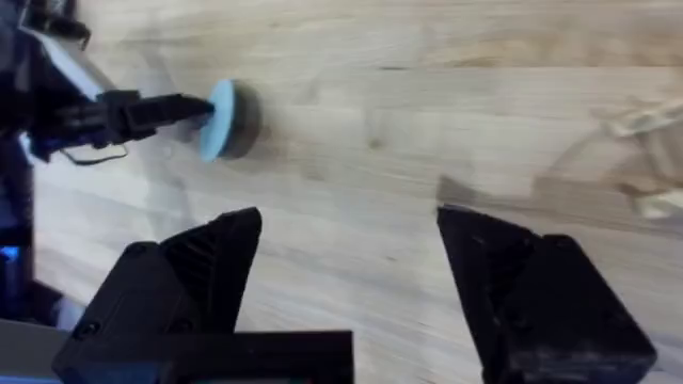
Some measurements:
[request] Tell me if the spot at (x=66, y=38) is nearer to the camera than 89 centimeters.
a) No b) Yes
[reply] b) Yes
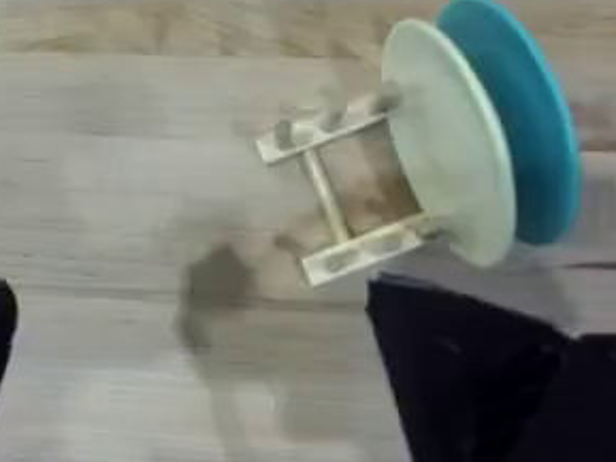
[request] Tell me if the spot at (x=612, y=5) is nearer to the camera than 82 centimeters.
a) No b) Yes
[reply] b) Yes
